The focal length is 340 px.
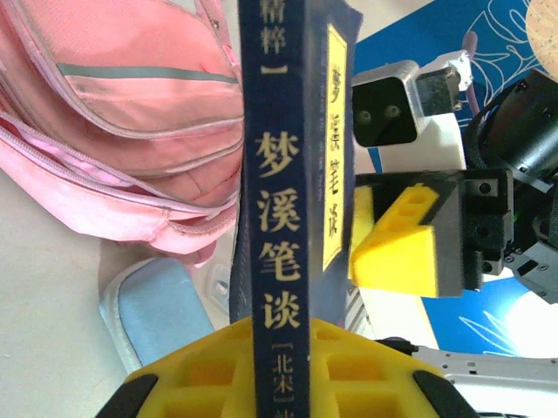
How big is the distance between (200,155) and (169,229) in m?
0.086

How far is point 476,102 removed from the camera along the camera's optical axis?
625mm

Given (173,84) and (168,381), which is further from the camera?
(173,84)

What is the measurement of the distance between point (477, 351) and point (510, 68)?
538 millimetres

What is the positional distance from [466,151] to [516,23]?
1.699ft

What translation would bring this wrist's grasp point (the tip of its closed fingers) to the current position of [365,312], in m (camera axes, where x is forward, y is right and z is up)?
(0.678, 0.193, -0.199)

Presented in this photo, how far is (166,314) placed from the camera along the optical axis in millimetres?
279

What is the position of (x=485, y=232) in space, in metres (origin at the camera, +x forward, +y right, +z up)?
(0.183, 0.111, -0.013)

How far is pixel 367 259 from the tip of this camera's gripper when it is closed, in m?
0.068

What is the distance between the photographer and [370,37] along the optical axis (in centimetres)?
68.8

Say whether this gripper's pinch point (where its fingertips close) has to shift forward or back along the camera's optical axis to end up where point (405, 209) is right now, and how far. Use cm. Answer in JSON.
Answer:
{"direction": "forward", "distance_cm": 7.3}

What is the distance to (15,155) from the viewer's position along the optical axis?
0.218 m

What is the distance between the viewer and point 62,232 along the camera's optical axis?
0.265m

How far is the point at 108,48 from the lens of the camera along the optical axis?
27.7 centimetres

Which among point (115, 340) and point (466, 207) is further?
point (115, 340)

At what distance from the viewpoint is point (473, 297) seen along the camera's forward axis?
66.6 cm

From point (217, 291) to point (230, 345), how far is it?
0.318 m

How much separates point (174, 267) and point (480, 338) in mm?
647

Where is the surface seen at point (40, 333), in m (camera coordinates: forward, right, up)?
(0.233, -0.164, -0.086)

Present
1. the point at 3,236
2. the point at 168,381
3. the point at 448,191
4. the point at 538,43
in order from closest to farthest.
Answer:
the point at 168,381, the point at 448,191, the point at 3,236, the point at 538,43

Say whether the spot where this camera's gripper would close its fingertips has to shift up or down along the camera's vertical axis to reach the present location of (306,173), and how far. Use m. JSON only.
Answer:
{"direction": "up", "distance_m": 0.040}

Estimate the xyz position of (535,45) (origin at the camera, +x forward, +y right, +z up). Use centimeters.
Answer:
(57.6, 43.5, 27.7)

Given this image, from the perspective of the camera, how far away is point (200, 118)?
33.0 cm

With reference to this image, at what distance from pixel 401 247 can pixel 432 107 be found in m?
0.086

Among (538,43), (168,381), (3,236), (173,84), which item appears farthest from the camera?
(538,43)

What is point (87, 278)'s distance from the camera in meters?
0.271
